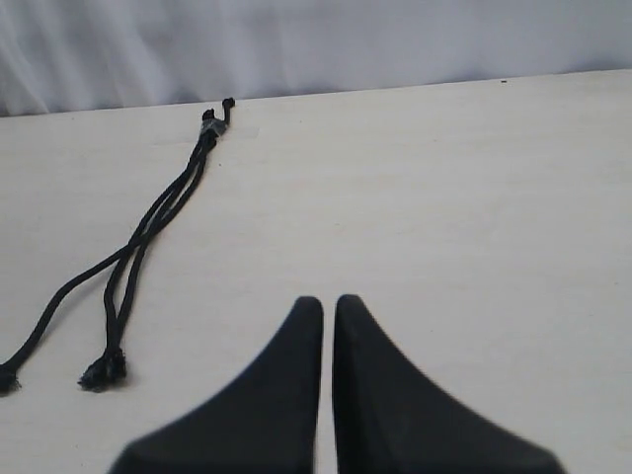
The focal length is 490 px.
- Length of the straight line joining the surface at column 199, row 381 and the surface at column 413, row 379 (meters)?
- 0.279 meters
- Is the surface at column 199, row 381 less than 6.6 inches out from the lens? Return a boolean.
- false
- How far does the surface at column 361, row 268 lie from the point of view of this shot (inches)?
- 15.6 inches
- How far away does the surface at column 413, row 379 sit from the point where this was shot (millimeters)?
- 78 millimeters
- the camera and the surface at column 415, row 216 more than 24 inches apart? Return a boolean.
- false
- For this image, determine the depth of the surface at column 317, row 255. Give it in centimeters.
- 41.7 centimeters
